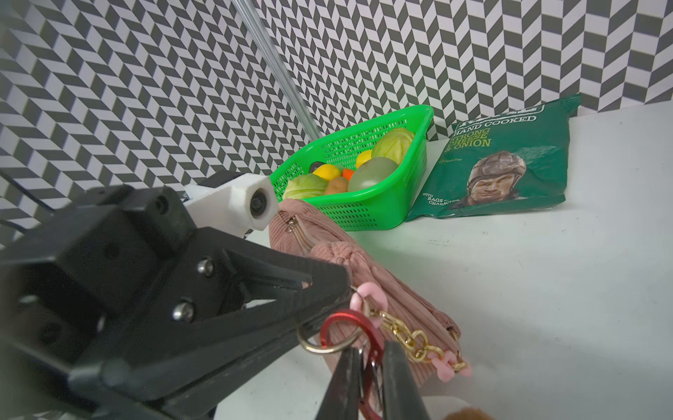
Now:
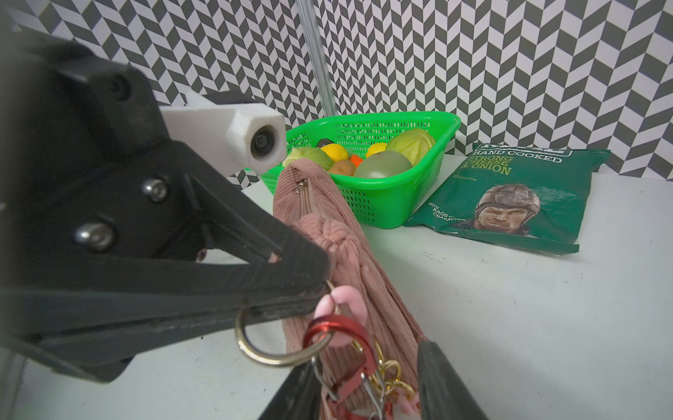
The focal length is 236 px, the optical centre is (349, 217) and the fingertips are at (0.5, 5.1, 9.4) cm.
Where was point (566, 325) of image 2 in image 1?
[570, 270]
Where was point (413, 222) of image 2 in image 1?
[413, 215]
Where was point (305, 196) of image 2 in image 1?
[299, 232]
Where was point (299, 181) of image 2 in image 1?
[288, 220]
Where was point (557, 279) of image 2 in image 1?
[555, 230]
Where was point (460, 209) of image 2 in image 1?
[453, 191]
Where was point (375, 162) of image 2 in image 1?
[364, 172]
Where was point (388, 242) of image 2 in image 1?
[394, 241]
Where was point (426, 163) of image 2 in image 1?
[409, 159]
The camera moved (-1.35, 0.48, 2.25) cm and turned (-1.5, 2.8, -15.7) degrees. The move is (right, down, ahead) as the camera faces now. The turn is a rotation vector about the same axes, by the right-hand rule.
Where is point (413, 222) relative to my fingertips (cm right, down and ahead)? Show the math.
Match in image 1: (413, 215)
Lens distortion: small
Corrected for the turn = (413, 215) rotated by (1.5, -2.8, 15.7) degrees = (400, 225)
Shift in x = 400 - 413 = -13 px
Pixels from centre = 400 - 349 = 51 px
Depth = (focal length * move right - pixels from centre * move ahead) / shift = (236 * (-1.35) - 51 * 2.25) / (-13) = (-318.6 - 114.75) / (-13) = -433.35 / (-13) = 33.3 cm
Right of the camera = (x - centre x) * depth / focal length = (413 - 349) * 33.3 / 236 = 9.0 cm
Down from the camera = (y - centre y) * depth / focal length = (222 - 217) * 33.3 / 236 = 0.7 cm
From the fingertips = (right, down, depth) - fingertips = (9.0, 0.7, 33.3) - (0.5, 5.1, 9.4) = (8.5, -4.4, 23.9) cm
Between the fingers? no
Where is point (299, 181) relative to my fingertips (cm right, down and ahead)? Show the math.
Match in image 1: (288, 220)
Lens distortion: small, but non-square pixels can throw off triangulation
Estimated depth ~ 19.3 cm
Right of the camera = (x - centre x) * depth / focal length = (299 - 349) * 19.3 / 236 = -4.1 cm
Down from the camera = (y - centre y) * depth / focal length = (181 - 217) * 19.3 / 236 = -2.9 cm
From the fingertips = (right, down, depth) - fingertips = (-4.1, -2.9, 19.3) - (0.5, 5.1, 9.4) = (-4.6, -8.0, 9.9) cm
Between the fingers? no
